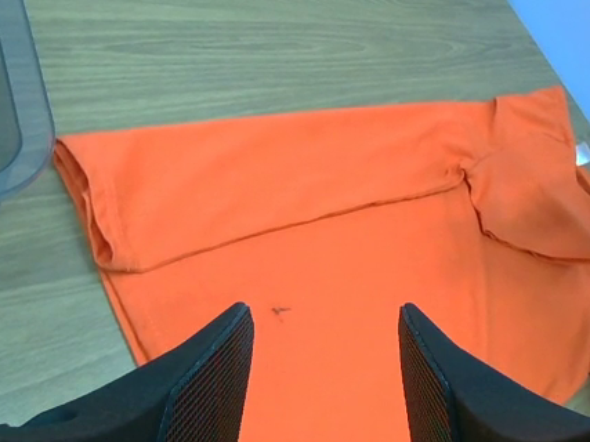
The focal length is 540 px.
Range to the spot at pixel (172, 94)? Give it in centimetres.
44.4 cm or so.
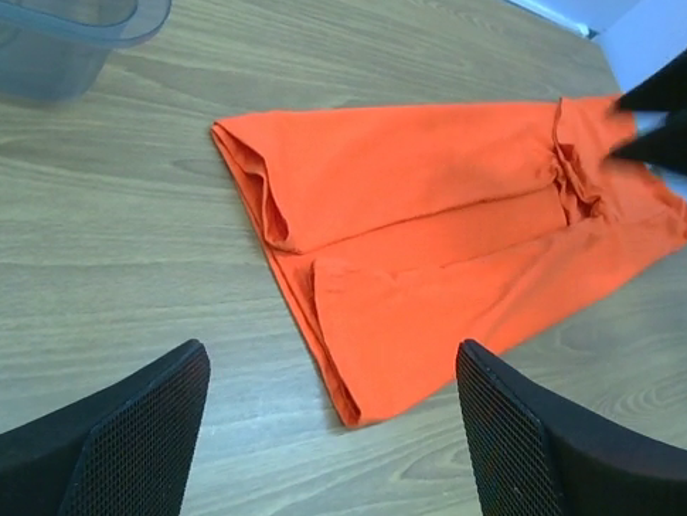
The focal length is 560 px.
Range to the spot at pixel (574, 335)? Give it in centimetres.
49.5 cm or so.
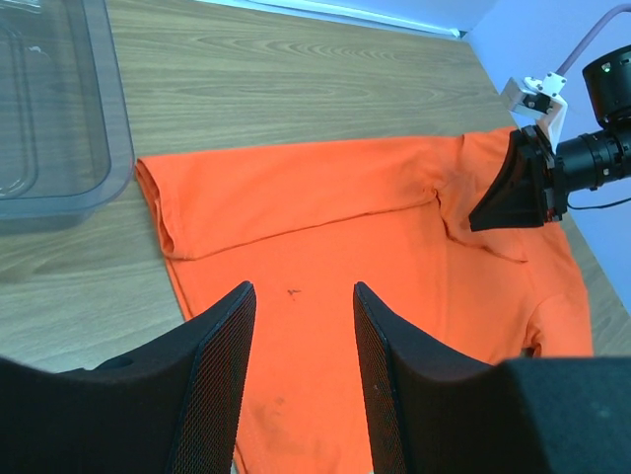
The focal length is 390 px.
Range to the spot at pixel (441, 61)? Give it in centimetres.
70.6 cm or so.
